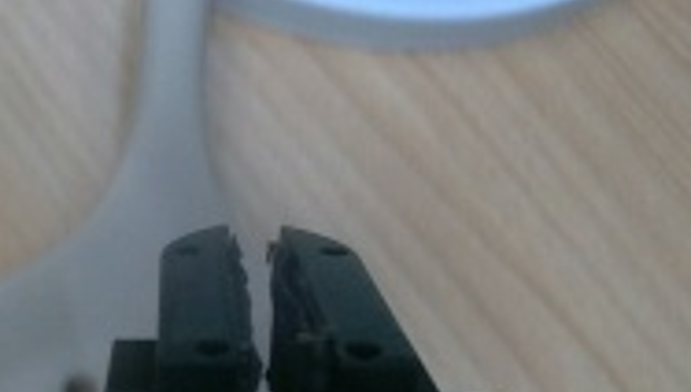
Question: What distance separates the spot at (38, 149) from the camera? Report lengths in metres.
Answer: 0.15 metres

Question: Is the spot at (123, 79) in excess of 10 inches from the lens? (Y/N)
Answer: N

